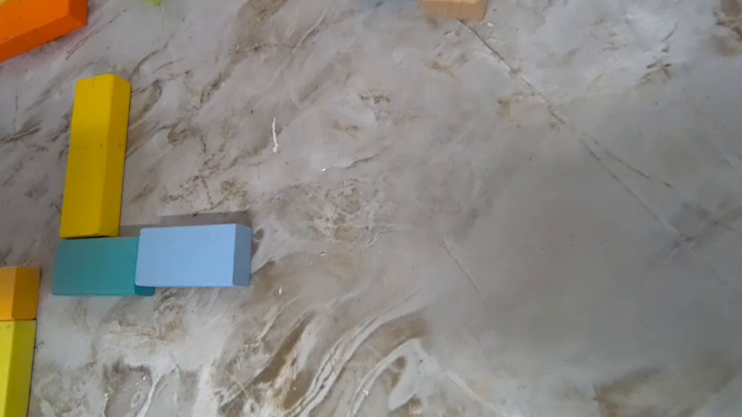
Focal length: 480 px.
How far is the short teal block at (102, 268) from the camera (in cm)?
24.0
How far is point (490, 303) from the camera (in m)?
0.20
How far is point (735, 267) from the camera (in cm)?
17.8
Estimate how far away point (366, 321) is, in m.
0.22
